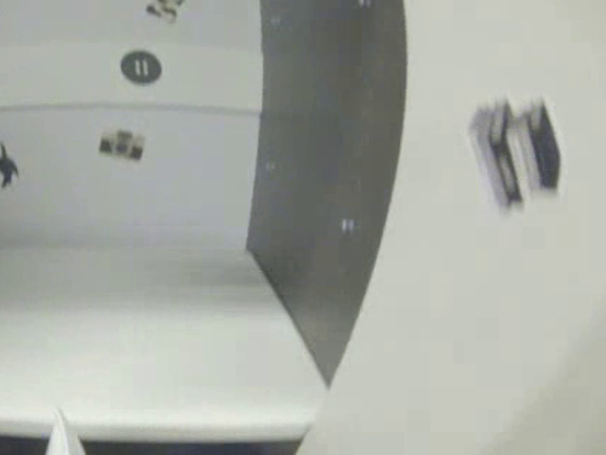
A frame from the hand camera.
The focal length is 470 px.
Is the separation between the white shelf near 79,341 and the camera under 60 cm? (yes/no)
Yes
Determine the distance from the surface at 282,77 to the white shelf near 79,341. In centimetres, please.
30 cm
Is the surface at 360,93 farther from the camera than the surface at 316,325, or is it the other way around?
The surface at 316,325
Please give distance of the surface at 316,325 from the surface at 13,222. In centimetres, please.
33 cm
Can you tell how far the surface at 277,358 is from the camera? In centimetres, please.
31 cm
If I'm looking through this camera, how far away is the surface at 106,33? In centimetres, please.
39 cm
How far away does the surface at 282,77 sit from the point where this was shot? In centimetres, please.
40 cm
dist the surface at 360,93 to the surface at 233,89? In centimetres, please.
21 cm
